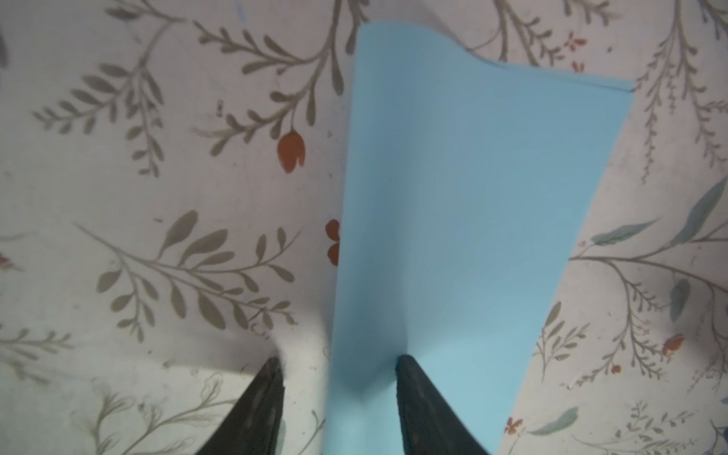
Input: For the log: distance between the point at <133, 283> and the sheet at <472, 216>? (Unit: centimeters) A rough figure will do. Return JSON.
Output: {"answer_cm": 11}
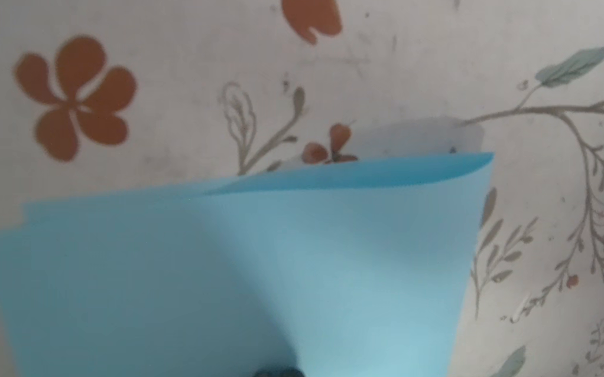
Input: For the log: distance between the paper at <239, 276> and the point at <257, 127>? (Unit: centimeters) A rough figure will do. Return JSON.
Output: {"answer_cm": 3}
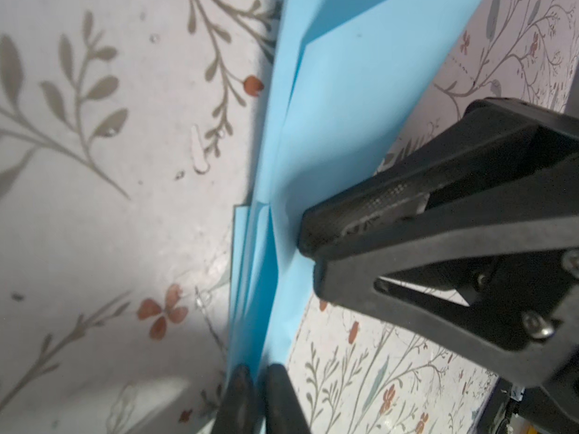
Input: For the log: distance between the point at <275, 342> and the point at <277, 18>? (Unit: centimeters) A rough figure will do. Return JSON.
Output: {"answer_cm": 9}
